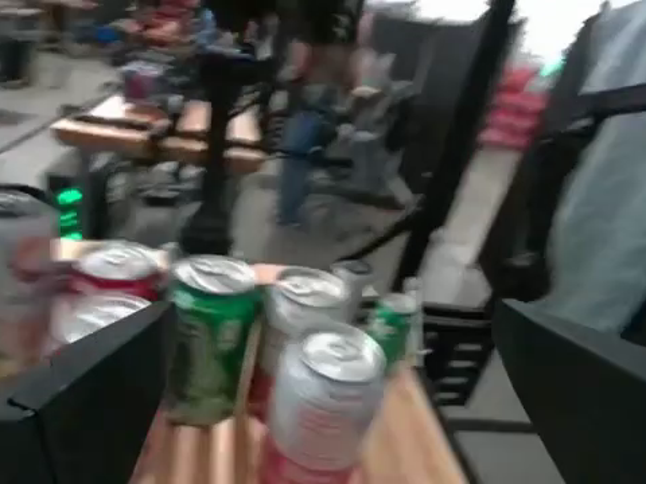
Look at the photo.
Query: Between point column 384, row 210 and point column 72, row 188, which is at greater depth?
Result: point column 384, row 210
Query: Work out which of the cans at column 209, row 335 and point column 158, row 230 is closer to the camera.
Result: the cans at column 209, row 335
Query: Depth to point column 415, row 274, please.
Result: 0.79 metres
